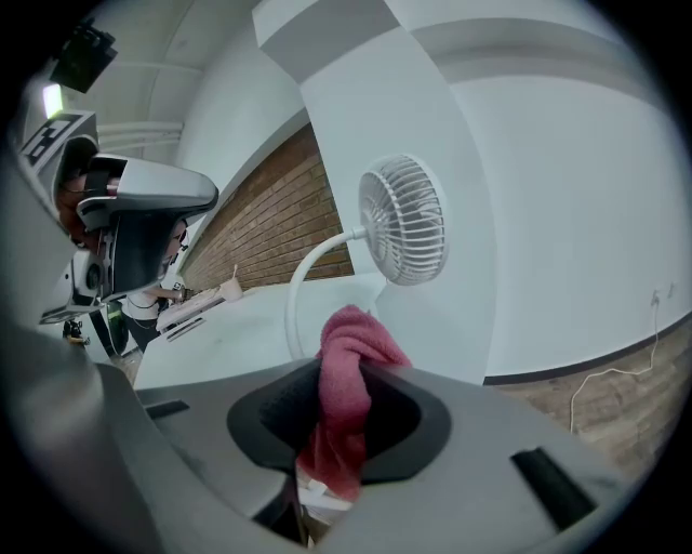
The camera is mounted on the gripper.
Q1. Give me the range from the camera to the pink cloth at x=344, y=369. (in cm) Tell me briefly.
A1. Looks like 9 cm.

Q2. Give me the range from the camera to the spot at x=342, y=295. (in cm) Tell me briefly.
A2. Looks like 37 cm.

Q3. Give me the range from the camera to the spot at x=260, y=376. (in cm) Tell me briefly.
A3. Looks like 7 cm.

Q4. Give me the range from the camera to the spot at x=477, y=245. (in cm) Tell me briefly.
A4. Looks like 32 cm.

